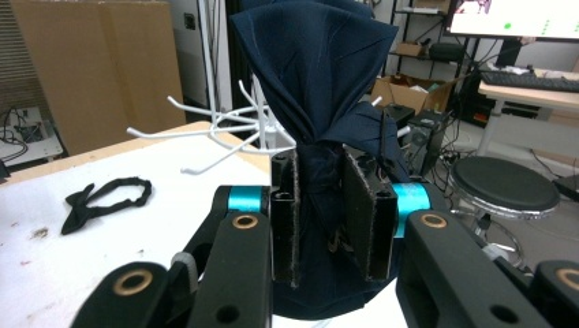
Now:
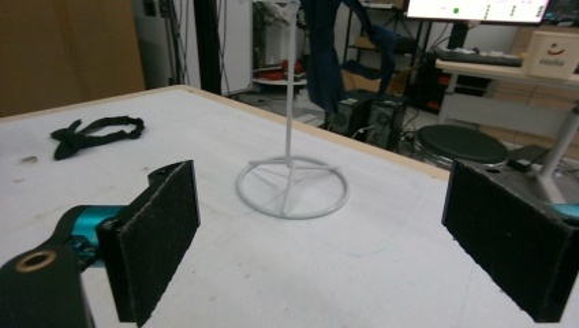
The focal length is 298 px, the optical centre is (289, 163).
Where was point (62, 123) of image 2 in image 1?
[80, 182]
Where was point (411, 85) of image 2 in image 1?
[456, 95]
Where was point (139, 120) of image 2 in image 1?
[148, 183]
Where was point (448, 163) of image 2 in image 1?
[484, 205]
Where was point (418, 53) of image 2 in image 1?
[466, 61]
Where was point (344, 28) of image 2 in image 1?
hidden
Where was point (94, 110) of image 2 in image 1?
[114, 160]
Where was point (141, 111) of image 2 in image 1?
[156, 164]
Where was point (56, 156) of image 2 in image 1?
[63, 230]
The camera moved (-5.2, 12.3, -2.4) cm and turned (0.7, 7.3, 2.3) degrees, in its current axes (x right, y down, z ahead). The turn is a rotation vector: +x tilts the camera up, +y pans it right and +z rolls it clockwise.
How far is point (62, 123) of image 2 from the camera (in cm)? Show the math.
Match in image 1: (80, 182)
Lens distortion: small
With the camera's turn undone = (80, 182) rotated by (-0.7, -7.3, -2.3) degrees = (18, 198)
Disparity in y = 198 - 123 = 75 px
Pixels from centre = 198 - 163 = 35 px
Depth = (focal length * move down - pixels from centre * move ahead) / disparity = (298 * 12.3 - 35 * (-2.4)) / 75 = (3665.4 - (-84)) / 75 = 3749.4 / 75 = 50.0 cm
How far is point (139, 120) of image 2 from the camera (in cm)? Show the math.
Match in image 1: (148, 183)
Lens distortion: small
With the camera's turn undone = (148, 183) rotated by (-0.7, -7.3, -2.3) degrees = (99, 195)
Disparity in y = 195 - 120 = 75 px
Pixels from centre = 195 - 163 = 32 px
Depth = (focal length * move down - pixels from centre * move ahead) / disparity = (298 * 12.3 - 32 * (-2.4)) / 75 = (3665.4 - (-76.8)) / 75 = 3742.2 / 75 = 49.9 cm
